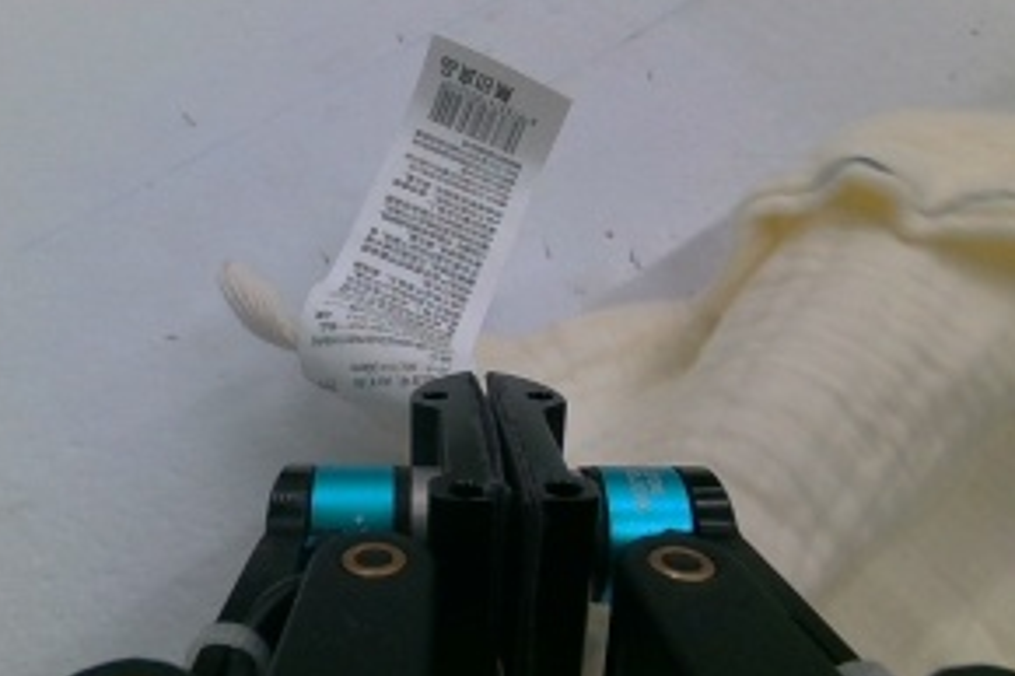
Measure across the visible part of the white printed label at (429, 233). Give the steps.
Actual size ≈ 2.5 cm
Edges: (365, 202), (497, 267)
Size in pixels = sqrt((497 - 365)^2 + (267 - 202)^2) = 147 px
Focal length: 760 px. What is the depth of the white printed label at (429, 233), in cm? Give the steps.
Depth = focal length * actual size / size in pixels = 760 * 2.5 / 147 = 12.9 cm
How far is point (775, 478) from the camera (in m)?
0.112
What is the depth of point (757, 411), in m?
0.116
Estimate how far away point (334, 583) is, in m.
0.069
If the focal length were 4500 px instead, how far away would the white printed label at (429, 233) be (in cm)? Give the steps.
Depth = focal length * actual size / size in pixels = 4500 * 2.5 / 147 = 76.5 cm
